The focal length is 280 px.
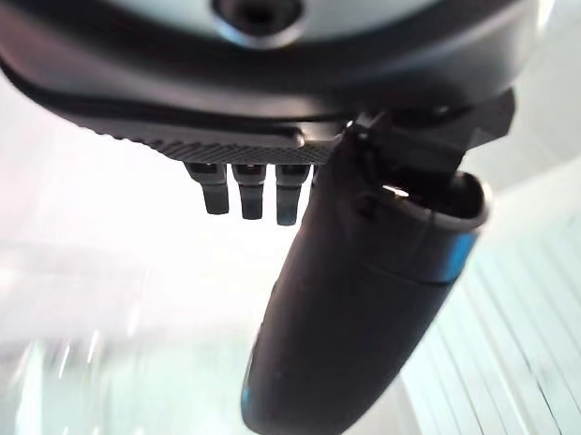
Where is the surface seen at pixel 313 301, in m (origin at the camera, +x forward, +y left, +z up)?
(0.074, -0.006, -0.022)

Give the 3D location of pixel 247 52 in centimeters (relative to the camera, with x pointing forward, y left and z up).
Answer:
(4.7, 0.7, 2.7)

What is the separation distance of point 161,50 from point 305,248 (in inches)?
1.95

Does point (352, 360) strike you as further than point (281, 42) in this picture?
Yes

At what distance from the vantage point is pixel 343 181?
0.202ft

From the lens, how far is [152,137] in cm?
6.3

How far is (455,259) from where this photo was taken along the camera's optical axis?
65 millimetres

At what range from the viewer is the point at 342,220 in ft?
0.209

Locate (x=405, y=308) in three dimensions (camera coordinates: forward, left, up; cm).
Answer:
(6.9, -2.8, -2.2)

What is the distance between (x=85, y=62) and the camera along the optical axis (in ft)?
0.155

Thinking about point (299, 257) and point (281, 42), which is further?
point (299, 257)

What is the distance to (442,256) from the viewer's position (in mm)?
64

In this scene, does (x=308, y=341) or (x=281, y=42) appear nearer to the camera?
(x=281, y=42)

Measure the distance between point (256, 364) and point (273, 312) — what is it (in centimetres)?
2.3

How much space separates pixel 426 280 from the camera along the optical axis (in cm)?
6.6

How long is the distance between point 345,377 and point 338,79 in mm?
78

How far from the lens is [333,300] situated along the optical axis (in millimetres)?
71

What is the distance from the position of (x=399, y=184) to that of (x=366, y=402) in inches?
2.81

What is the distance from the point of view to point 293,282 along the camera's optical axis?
77mm

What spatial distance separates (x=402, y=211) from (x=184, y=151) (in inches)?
2.18

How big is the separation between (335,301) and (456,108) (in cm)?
4.9
